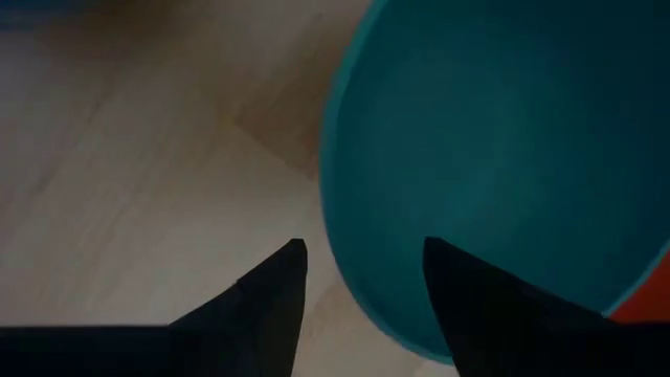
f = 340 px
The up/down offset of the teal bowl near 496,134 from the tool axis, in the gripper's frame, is 28 mm up.
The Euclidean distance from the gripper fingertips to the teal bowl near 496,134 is 88 mm.
